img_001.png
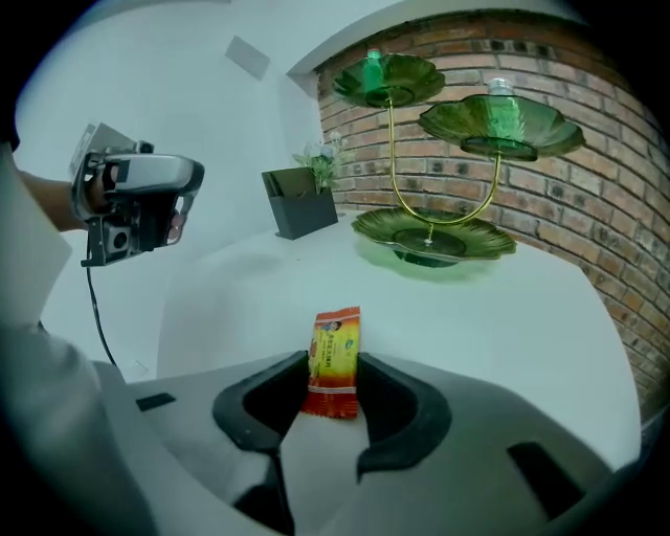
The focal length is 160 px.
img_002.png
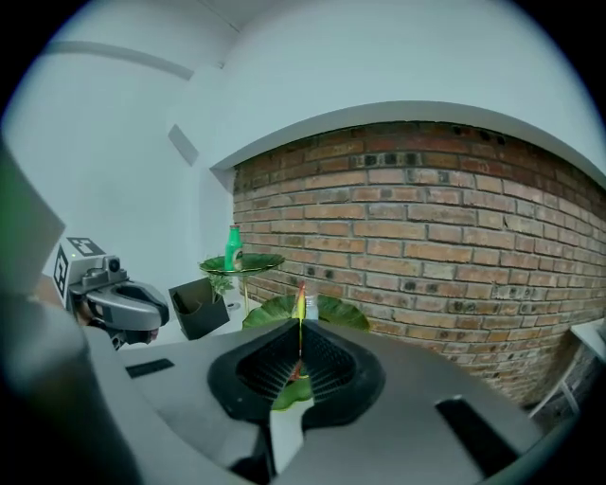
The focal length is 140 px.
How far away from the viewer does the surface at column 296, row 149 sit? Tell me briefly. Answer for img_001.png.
About 583 millimetres from the camera.

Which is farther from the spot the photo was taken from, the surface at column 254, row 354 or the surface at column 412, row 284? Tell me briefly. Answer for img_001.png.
I think the surface at column 412, row 284.

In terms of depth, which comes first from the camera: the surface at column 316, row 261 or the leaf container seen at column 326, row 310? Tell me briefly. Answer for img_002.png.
Should be the leaf container seen at column 326, row 310.

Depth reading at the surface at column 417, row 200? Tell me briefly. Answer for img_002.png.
About 366 millimetres.

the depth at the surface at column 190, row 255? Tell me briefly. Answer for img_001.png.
539 millimetres or so.

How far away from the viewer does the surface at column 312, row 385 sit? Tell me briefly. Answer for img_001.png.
I'd estimate 105 millimetres.

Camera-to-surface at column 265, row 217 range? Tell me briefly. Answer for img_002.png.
It's roughly 668 millimetres from the lens.

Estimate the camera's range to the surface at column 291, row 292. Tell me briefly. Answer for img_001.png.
Its depth is about 196 millimetres.

